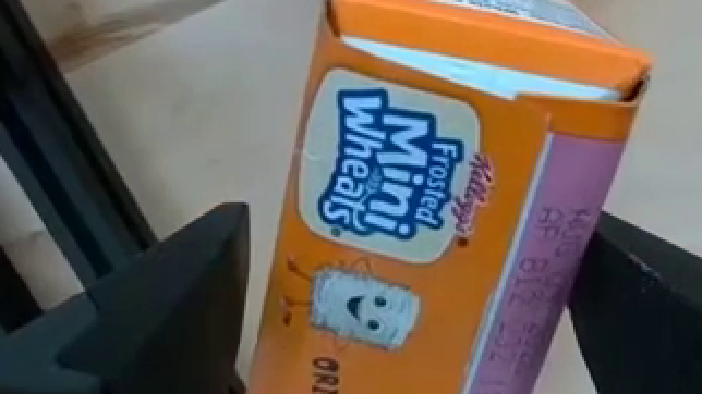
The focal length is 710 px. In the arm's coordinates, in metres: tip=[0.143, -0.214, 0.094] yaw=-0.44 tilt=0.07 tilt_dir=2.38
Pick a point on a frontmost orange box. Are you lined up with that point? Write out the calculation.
Frontmost orange box: pixel (471, 88)
Spot straight below the gripper: (414, 237)
Gap right in the image ~ 0.006 m
Gap up in the image ~ 0.026 m
Image right, in the arm's axes = (cos(yaw), sin(yaw)) = (cos(-0.44), sin(-0.44)) = (0.905, -0.426)
Image up, in the arm's axes = (-sin(yaw), cos(yaw)) = (0.426, 0.905)
Move = gap right * image right + gap up * image up = 0.006 * (0.905, -0.426) + 0.026 * (0.426, 0.905) = (0.017, 0.021) m
New position = tip + move = (0.143, -0.214) + (0.017, 0.021) = (0.160, -0.193) m
Distance to move = sqrt(0.017**2 + 0.021**2) = 0.027 m
Lined up (within 0.02 m)? 0.027 >= 0.02, so no
